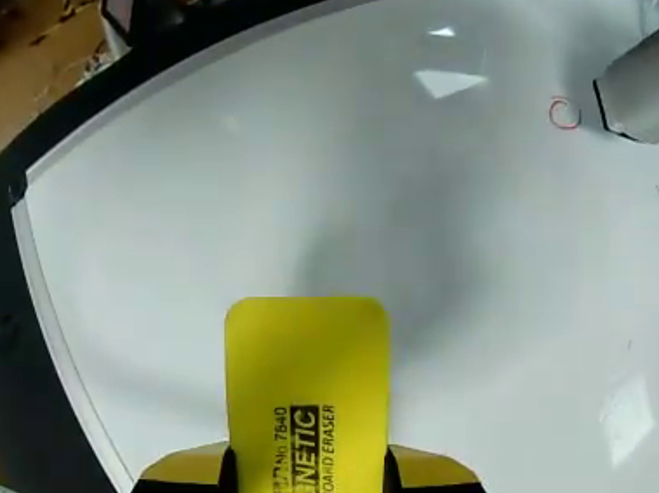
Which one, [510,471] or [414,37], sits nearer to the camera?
[510,471]

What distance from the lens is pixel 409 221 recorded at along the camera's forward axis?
198 mm

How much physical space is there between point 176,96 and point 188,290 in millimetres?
131

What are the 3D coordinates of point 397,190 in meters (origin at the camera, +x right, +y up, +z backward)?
(0.038, 0.032, -0.201)

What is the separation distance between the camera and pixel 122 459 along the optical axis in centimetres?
16.9

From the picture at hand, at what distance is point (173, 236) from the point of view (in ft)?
0.64

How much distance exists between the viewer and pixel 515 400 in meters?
0.18

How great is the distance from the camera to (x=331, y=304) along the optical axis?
0.10 meters

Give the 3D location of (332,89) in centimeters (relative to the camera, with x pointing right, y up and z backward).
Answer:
(0.3, 9.9, -21.5)

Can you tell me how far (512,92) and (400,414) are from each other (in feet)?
0.72

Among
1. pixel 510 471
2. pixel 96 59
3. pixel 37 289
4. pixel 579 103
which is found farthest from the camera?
pixel 96 59

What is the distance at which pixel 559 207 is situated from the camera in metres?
0.20

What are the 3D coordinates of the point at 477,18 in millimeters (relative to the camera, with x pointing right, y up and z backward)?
(117, 183, -232)

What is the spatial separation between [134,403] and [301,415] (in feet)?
0.47

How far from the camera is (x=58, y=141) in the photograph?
8.47 inches

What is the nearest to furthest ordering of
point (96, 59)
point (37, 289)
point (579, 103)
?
point (37, 289), point (579, 103), point (96, 59)

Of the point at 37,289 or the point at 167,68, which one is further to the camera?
the point at 167,68

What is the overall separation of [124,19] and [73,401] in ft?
3.09

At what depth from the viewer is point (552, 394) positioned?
178mm

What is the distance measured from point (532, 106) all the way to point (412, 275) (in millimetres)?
153

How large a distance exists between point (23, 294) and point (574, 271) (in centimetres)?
37.0

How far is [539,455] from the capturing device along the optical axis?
0.560 ft
